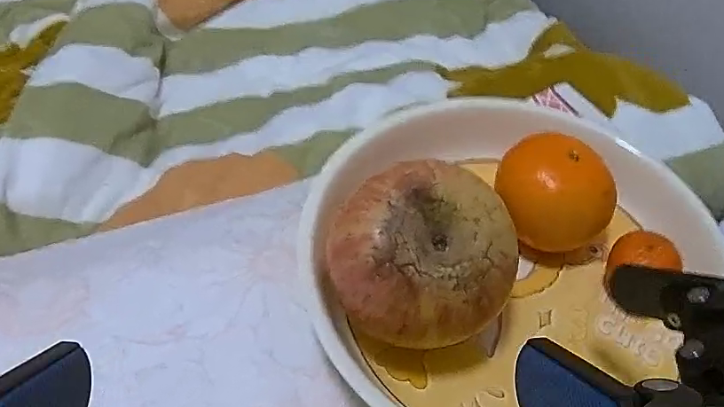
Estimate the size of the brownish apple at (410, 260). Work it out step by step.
Real span: about 7.0 cm
Edge pixels: (337, 295), (508, 215)
Apparent span = sqrt((508 - 337)^2 + (295 - 215)^2) = 189 px
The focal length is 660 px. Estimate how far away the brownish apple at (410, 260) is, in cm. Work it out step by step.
Distance = focal length * real span / apparent span = 660 * 7.0 / 189 = 24.4 cm
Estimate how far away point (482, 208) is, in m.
0.235
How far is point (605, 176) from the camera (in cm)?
27.7
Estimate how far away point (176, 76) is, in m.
0.707
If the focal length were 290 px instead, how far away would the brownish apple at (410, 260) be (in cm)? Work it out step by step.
Distance = focal length * real span / apparent span = 290 * 7.0 / 189 = 10.7 cm
